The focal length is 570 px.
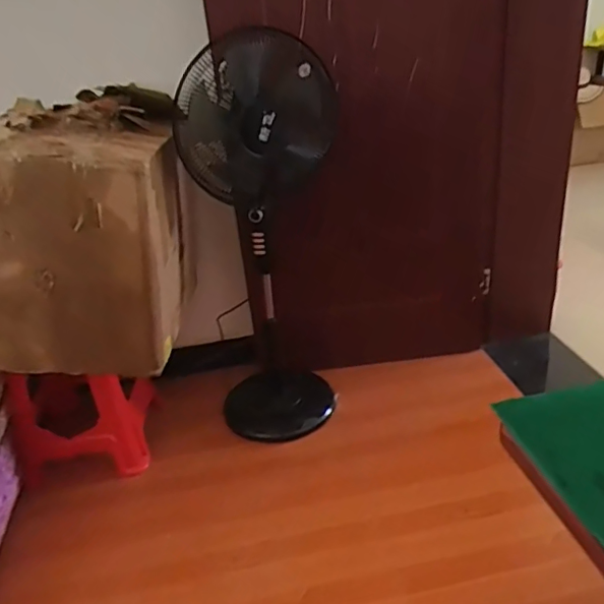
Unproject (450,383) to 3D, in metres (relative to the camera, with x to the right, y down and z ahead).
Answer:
(0.463, 0.255, 1.768)

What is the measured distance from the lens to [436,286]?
1.85 metres

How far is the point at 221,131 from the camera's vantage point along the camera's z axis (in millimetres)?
1286

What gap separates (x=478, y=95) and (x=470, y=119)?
2.70 inches

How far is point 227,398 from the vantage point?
1.77 m

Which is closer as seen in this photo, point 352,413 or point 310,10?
point 310,10

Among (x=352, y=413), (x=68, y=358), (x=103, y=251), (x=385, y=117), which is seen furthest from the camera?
(x=352, y=413)

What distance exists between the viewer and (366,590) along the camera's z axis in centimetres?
123.1

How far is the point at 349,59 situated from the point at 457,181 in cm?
48.9

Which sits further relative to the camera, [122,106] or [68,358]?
[68,358]

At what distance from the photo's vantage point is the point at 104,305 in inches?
53.17

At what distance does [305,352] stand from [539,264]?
2.759 feet

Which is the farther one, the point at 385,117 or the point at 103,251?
the point at 385,117

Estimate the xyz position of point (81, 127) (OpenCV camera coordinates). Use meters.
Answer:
(-0.464, -0.368, 1.199)

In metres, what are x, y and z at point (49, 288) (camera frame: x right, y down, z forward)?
(-0.559, -0.030, 1.258)

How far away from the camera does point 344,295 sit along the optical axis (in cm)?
176.0

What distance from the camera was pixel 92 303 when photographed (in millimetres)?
1337

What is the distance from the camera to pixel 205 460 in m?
1.67

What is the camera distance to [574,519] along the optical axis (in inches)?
19.00

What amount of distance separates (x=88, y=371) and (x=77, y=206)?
1.757 ft

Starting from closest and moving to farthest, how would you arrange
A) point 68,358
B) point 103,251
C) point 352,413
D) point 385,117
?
point 103,251
point 68,358
point 385,117
point 352,413

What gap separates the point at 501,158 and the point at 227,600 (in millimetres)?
1406

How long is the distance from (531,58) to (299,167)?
0.78 m
